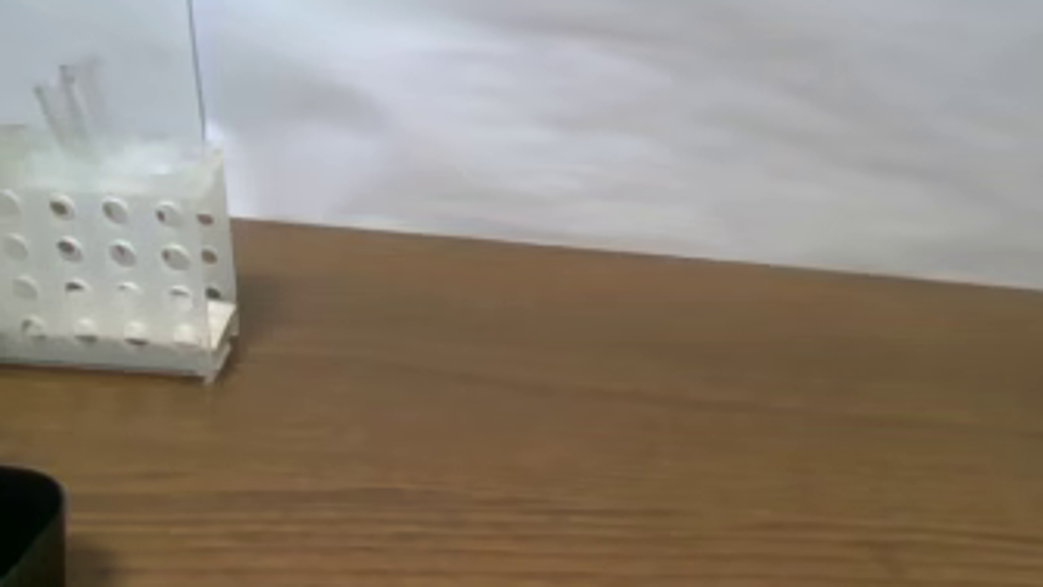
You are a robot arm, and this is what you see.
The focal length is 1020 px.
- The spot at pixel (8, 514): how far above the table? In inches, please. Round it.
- 1 inch.
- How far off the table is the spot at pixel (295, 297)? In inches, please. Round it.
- 0 inches.
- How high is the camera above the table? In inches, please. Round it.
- 10 inches.
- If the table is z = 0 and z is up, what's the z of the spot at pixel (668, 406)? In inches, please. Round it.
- 0 inches.
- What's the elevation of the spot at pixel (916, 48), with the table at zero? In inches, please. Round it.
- 5 inches.
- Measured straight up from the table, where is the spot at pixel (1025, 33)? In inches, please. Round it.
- 6 inches.
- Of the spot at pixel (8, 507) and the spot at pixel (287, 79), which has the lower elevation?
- The spot at pixel (8, 507).
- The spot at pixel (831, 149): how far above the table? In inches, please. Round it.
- 3 inches.
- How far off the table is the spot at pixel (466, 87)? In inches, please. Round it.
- 4 inches.
